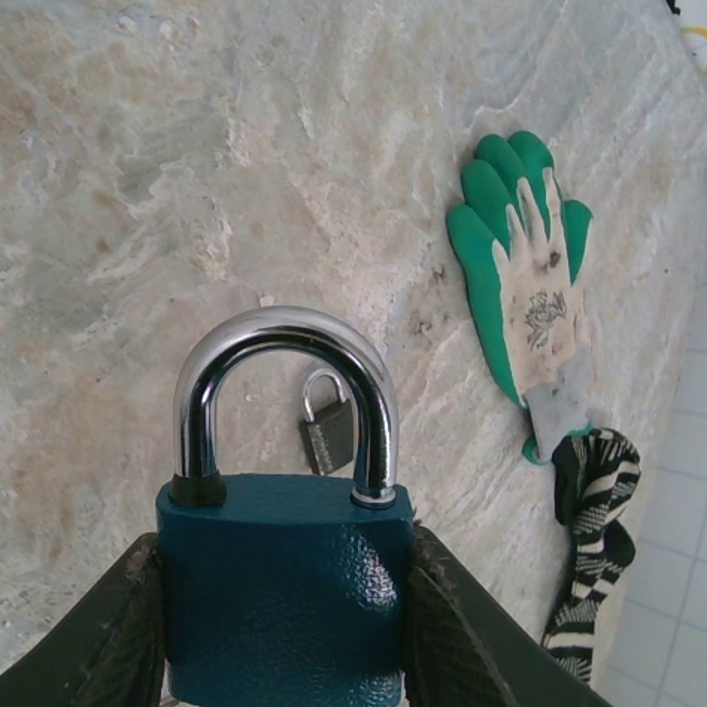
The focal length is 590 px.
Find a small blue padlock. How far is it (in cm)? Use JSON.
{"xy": [285, 566], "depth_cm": 8.3}
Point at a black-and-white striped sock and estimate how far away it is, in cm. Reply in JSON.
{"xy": [597, 463], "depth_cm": 45.0}
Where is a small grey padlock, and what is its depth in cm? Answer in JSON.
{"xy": [325, 428], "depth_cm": 28.3}
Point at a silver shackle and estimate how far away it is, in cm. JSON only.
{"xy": [309, 331], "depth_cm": 7.9}
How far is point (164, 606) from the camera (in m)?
0.071
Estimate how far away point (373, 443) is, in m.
0.081
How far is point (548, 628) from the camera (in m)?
0.456
